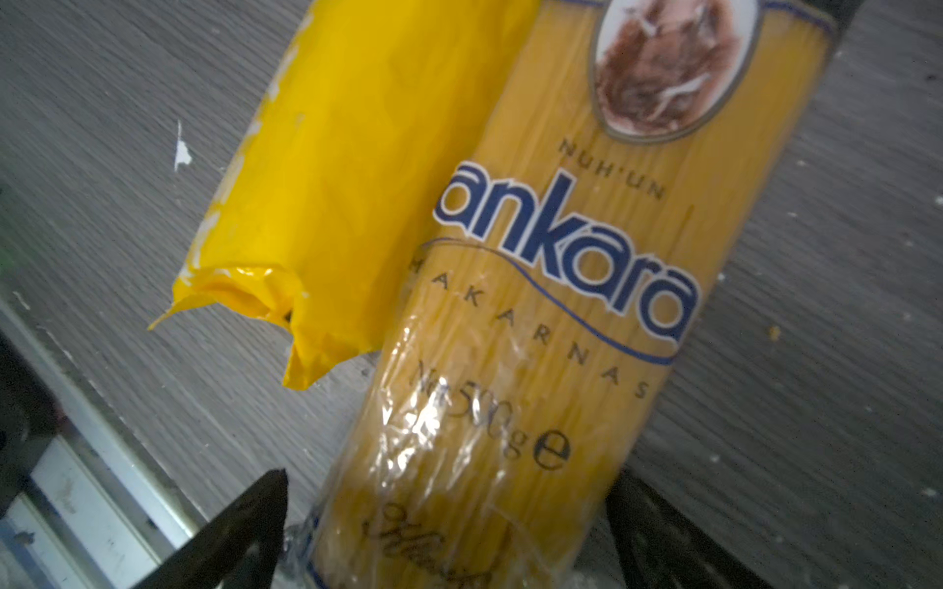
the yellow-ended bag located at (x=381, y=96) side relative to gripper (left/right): left
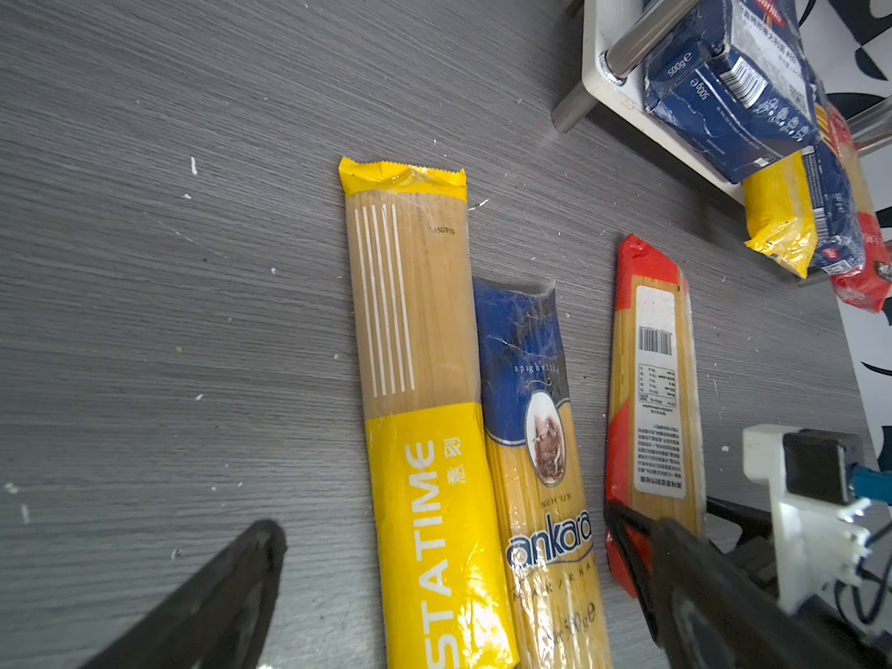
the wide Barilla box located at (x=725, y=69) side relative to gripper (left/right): right
